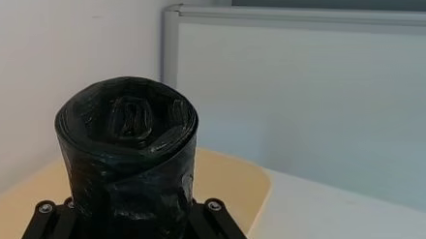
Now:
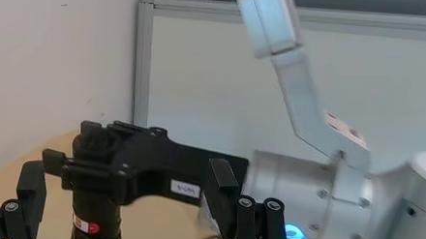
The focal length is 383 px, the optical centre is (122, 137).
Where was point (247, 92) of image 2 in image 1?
[272, 93]
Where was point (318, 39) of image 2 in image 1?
[341, 39]
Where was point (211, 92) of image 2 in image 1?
[237, 94]
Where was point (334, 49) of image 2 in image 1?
[358, 49]
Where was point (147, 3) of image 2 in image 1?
[173, 11]
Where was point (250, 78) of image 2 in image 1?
[275, 80]
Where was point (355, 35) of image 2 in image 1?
[379, 34]
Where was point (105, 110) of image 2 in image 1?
hidden
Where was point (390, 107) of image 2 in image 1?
[418, 104]
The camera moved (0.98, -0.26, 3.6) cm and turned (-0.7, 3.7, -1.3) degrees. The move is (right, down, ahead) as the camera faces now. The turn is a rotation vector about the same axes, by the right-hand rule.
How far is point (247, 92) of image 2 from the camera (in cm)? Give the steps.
Same point in image 1: (272, 93)
Lens distortion: small
Corrected for the turn = (272, 93) rotated by (0.7, -3.7, 1.3) degrees = (245, 92)
Parallax in x = 245 - 247 = -2 px, too small to triangulate
Depth by eye ≈ 69.5 cm
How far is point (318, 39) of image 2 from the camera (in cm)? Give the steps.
Same point in image 1: (341, 39)
Lens distortion: small
Corrected for the turn = (341, 39) rotated by (0.7, -3.7, 1.3) degrees = (312, 42)
Parallax in x = 312 - 318 = -6 px, too small to triangulate
Depth by eye ≈ 61.7 cm
